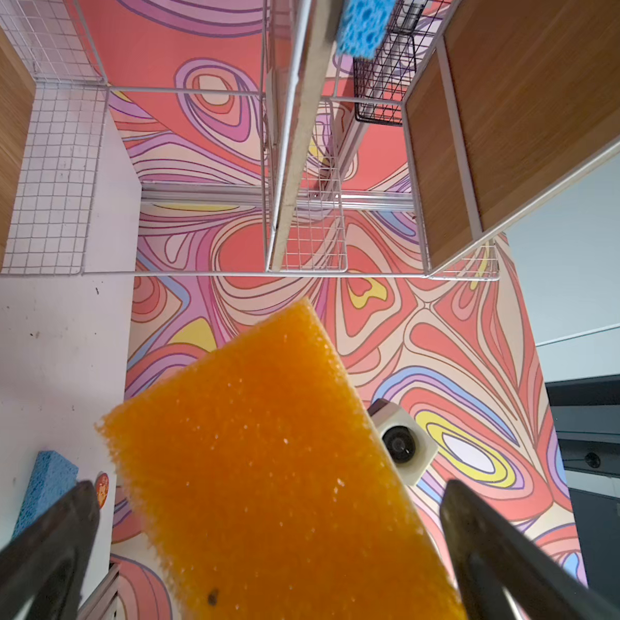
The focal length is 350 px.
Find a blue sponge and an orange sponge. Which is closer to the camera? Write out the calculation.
Blue sponge: at (52, 476), depth ≈ 38.2 cm
Orange sponge: at (269, 498), depth ≈ 8.5 cm
Depths: 8.5 < 38.2
Closer to the camera: orange sponge
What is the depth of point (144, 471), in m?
0.08
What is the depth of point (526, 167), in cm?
22.8
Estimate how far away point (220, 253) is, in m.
0.83
